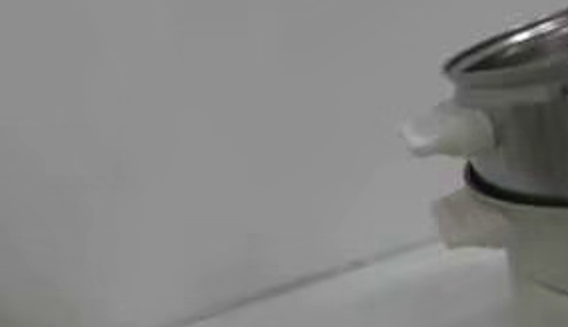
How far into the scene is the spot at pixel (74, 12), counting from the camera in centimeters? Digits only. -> 70
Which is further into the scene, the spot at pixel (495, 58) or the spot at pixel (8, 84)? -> spot at pixel (8, 84)
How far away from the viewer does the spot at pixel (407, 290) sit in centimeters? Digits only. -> 64
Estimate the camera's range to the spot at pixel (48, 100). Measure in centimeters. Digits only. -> 71
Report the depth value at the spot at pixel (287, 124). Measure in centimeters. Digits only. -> 72
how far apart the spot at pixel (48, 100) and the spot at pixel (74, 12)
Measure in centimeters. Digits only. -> 10
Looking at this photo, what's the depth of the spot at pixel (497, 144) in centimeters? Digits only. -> 35
